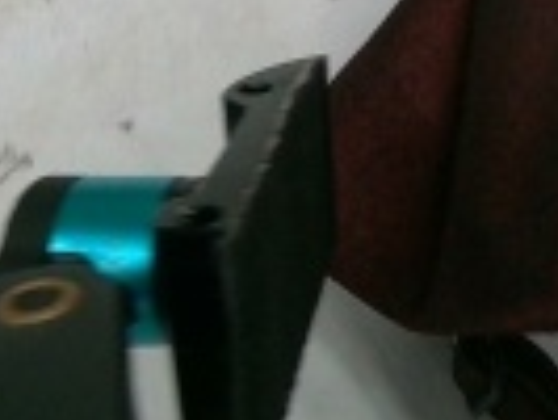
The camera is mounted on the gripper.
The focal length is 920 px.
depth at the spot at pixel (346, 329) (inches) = 5.1
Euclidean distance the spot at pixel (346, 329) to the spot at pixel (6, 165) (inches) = 2.5
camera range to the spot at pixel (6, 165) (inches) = 6.1
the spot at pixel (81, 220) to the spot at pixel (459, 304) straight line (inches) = 1.7
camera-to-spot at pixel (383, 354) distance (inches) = 5.0
